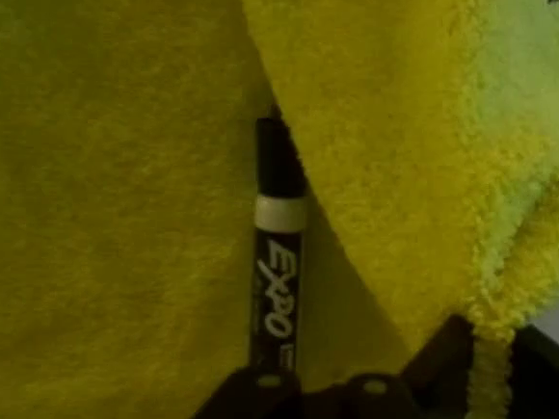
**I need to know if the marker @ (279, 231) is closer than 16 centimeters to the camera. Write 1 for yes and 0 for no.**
0

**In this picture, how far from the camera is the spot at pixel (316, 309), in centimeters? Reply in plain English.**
Measured from the camera, the spot at pixel (316, 309) is 24.8 centimeters away.

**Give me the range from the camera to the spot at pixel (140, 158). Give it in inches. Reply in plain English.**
In this image, the depth of the spot at pixel (140, 158) is roughly 9.5 inches.

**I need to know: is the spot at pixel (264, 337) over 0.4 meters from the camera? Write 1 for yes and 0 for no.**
0

